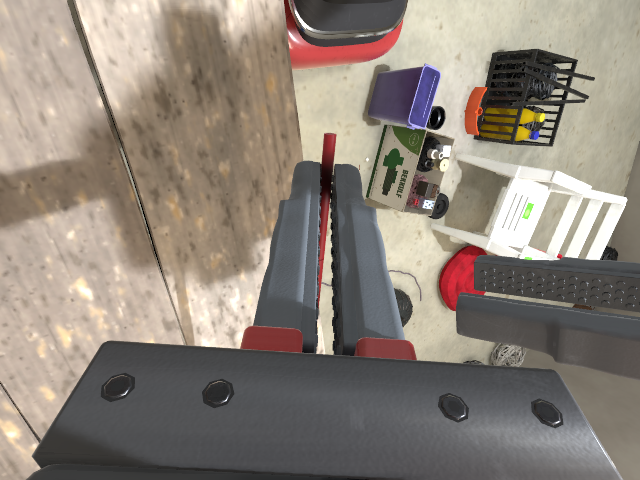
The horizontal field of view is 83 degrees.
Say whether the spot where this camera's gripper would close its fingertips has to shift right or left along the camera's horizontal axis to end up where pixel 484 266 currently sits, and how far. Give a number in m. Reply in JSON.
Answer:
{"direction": "right", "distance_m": 0.081}

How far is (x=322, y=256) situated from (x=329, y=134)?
0.192 ft

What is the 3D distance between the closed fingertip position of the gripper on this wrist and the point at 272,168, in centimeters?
9.7

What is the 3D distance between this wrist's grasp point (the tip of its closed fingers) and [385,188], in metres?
1.251

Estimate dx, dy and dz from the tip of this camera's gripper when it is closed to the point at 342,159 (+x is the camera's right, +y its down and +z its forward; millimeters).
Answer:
(82, -274, 1200)

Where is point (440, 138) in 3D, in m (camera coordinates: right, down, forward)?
(0.449, -0.378, 1.357)

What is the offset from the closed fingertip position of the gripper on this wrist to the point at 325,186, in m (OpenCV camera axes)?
(0.000, 0.004, -0.003)

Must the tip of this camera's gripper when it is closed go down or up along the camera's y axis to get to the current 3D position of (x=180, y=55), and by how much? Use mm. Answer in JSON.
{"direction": "up", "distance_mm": 75}

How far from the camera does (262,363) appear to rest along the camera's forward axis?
6.1 cm

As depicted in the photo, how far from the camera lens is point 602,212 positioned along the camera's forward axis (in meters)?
2.590

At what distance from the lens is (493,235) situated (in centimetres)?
149.5

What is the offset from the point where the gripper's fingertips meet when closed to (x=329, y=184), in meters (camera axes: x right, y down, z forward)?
(0.002, 0.003, -0.002)

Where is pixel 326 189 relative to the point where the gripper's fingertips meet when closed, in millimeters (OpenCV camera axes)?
(0, 5, -2)

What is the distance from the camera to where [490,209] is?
1.925 meters

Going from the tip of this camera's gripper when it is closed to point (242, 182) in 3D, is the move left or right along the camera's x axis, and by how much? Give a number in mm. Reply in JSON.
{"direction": "left", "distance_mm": 55}

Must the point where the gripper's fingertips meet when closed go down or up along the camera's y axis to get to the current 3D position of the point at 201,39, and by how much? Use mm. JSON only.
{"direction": "up", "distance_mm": 86}

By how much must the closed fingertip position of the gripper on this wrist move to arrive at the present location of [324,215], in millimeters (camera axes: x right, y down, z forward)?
(-1, 16, 4)

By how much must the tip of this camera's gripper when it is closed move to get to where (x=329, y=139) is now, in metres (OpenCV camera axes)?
(0.001, -0.015, -0.011)
